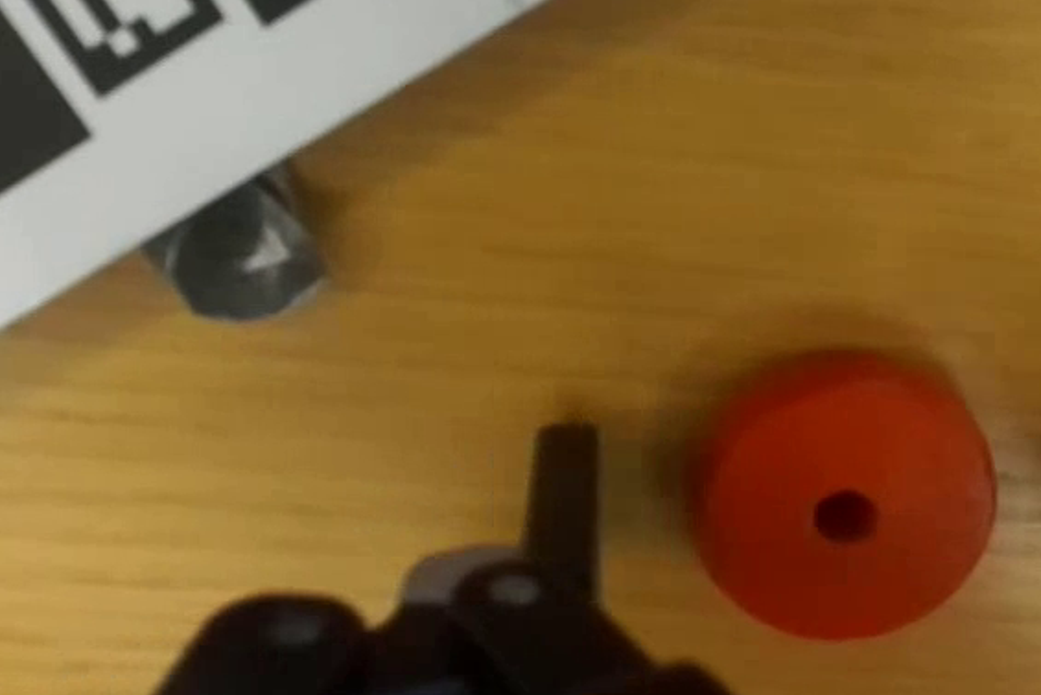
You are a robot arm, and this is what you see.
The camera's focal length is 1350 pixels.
Judging by the image, how wide do you think the round orange-red block is? (in cm) Tell me briefly.
It's about 3.6 cm across.
Estimate the distance between the camera and the round orange-red block. (in cm) Tell me briefly.
I'd estimate 15.7 cm.
